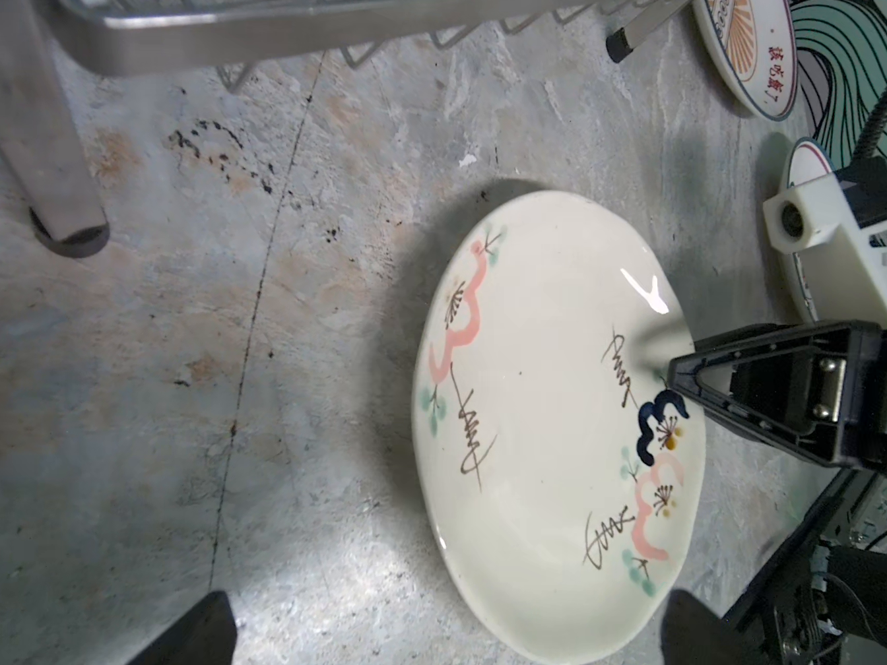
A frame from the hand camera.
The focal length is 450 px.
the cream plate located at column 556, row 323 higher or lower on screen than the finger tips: higher
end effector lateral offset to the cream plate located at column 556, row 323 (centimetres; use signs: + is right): 6
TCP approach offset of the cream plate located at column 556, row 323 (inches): 6
